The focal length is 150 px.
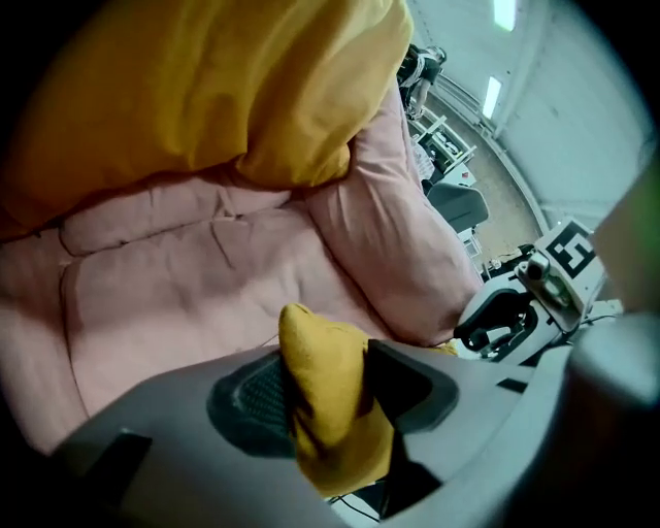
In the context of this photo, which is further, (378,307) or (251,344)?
(378,307)

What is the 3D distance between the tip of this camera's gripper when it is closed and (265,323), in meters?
0.134

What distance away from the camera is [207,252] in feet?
0.578

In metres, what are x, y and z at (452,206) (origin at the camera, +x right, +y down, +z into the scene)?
(0.698, -0.338, 0.727)

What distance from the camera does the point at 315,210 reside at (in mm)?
259

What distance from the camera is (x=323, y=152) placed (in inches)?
6.63

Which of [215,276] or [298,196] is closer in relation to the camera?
[215,276]

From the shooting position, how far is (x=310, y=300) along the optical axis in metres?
0.237

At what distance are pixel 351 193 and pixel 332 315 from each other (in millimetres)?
191

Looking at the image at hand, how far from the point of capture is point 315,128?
13.6 centimetres

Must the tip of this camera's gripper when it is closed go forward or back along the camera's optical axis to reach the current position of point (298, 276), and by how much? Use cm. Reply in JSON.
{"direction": "forward", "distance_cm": 12.3}

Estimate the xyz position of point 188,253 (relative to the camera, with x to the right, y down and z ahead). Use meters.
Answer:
(-0.181, -0.016, 0.157)

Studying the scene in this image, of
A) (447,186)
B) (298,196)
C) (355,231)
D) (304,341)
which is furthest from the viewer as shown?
(447,186)

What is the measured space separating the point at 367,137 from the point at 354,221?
0.138m

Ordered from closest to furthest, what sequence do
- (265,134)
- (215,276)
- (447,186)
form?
(265,134) → (215,276) → (447,186)

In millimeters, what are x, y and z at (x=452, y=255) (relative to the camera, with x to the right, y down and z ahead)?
(165, -14, 179)

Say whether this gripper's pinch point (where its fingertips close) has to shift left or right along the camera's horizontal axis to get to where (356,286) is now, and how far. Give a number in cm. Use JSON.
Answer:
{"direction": "right", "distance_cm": 3.6}

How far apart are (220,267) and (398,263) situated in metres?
0.241

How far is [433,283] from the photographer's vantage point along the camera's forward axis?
7.42 inches

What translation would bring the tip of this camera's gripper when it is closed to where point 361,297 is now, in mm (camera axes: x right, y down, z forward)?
(44, 0, 143)

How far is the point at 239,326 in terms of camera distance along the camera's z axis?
0.177 meters

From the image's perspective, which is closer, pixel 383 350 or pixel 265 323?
pixel 383 350

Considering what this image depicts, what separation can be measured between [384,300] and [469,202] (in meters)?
0.896

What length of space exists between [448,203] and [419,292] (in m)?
0.850

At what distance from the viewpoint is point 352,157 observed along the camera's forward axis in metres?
0.216

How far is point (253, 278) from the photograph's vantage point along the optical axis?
0.203 metres

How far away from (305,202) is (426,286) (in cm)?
23.8
